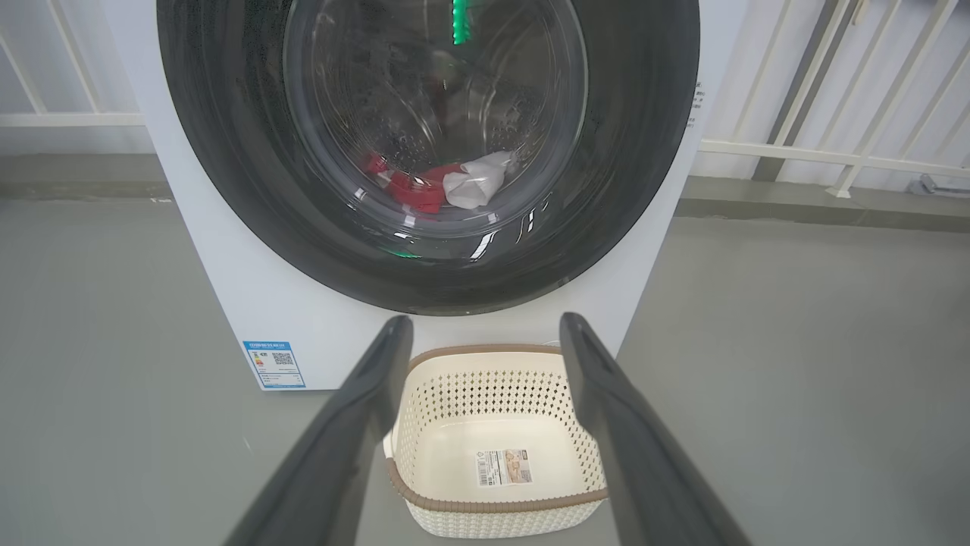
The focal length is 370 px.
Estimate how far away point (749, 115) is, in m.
1.35
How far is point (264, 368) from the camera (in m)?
0.60
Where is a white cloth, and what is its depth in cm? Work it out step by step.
Pixel: (473, 184)
Edges: (445, 194), (504, 173)
Apparent size = sqrt((504 - 445)^2 + (194 - 173)^2) = 63 px
Real size: about 9.0 cm
Distance = focal length * real size / apparent size = 370 * 9.0 / 63 = 52.9 cm
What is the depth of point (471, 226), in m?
0.49
